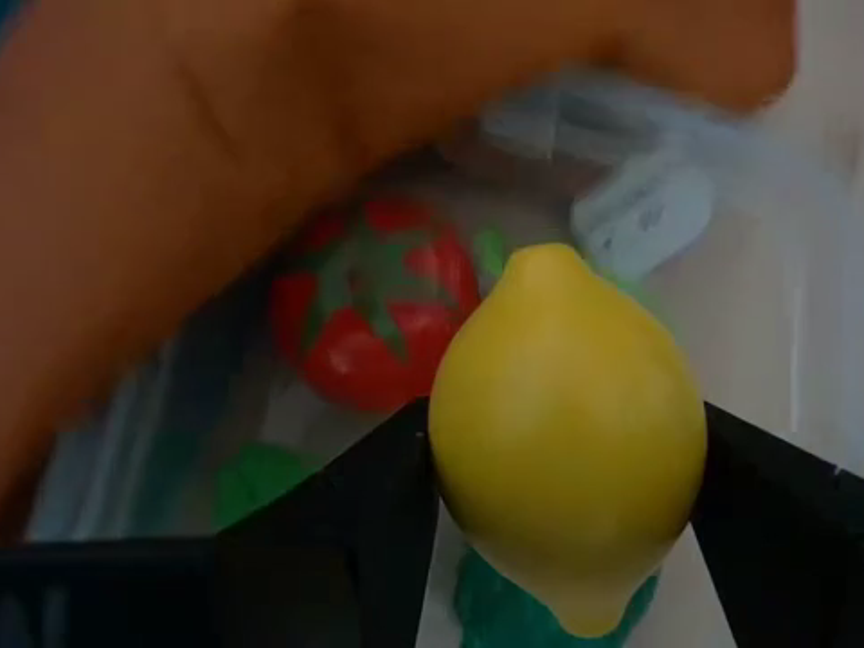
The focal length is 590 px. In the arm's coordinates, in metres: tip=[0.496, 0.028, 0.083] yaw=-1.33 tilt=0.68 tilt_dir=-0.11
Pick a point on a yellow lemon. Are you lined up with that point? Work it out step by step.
Yellow lemon: at (566, 432)
Where the gripper would land if lowered straight down: (559, 431)
Gap right in the image ~ -0.010 m
Gap up in the image ~ -0.004 m
Image right, in the arm's axes = (cos(yaw), sin(yaw)) = (cos(-1.33), sin(-1.33)) = (0.238, -0.971)
Image up, in the arm's axes = (-sin(yaw), cos(yaw)) = (0.971, 0.238)
Move = gap right * image right + gap up * image up = -0.010 * (0.238, -0.971) + (-0.004) * (0.971, 0.238) = (-0.006, 0.009) m
Target = tip + move = (0.496, 0.028) + (-0.006, 0.009) = (0.490, 0.037) m
Length of the move = sqrt((-0.006)**2 + 0.009**2) = 0.011 m
Lined up (within 0.02 m)? 0.011 < 0.02, so yes
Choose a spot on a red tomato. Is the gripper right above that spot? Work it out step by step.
Red tomato: at (368, 315)
Where the gripper would land if lowered straight down: (559, 431)
Gap right in the image ~ -0.036 m
Gap up in the image ~ 0.029 m
Image right, in the arm's axes = (cos(yaw), sin(yaw)) = (cos(-1.33), sin(-1.33)) = (0.238, -0.971)
Image up, in the arm's axes = (-sin(yaw), cos(yaw)) = (0.971, 0.238)
Move = gap right * image right + gap up * image up = -0.036 * (0.238, -0.971) + 0.029 * (0.971, 0.238) = (0.020, 0.042) m
Target = tip + move = (0.496, 0.028) + (0.020, 0.042) = (0.516, 0.070) m
Length of the move = sqrt(0.020**2 + 0.042**2) = 0.047 m
Lined up (within 0.02 m)? 0.047 >= 0.02, so no
